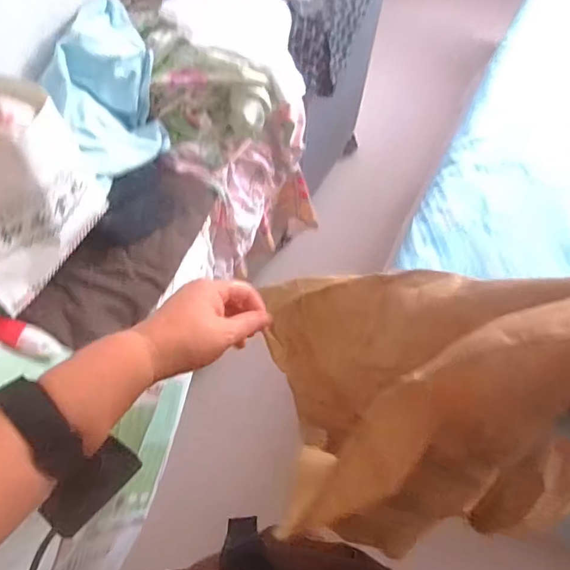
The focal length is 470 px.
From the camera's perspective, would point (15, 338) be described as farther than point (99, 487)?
Yes

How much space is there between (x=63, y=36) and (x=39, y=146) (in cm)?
37.1

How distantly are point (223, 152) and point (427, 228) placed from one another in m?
0.44

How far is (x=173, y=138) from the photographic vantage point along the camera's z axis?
0.88 metres

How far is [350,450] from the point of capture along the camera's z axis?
27.9 cm

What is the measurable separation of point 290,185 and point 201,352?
3.302 feet

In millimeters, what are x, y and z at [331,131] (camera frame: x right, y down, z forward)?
(154, -500, 1586)

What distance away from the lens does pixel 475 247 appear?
95.5cm

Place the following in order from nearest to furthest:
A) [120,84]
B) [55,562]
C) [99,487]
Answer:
[99,487] < [55,562] < [120,84]

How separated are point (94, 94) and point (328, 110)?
89.0 cm

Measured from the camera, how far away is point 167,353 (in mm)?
330

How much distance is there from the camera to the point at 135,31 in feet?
2.84

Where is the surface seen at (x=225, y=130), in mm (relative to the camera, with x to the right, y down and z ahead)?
(-111, -284, 896)

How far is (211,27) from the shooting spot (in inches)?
34.93

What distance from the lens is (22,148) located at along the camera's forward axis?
20.11 inches

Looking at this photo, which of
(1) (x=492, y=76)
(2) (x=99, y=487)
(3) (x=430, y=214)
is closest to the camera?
(2) (x=99, y=487)

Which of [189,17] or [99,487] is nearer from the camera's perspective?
[99,487]

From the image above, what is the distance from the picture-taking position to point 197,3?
0.88m

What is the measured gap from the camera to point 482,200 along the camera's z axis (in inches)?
40.01

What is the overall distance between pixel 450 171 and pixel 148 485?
0.91 metres

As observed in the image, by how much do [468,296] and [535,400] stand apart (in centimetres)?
9.8

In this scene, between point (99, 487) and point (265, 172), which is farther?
point (265, 172)

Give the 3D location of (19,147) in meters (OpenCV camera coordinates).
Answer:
(-0.279, -0.143, 0.508)
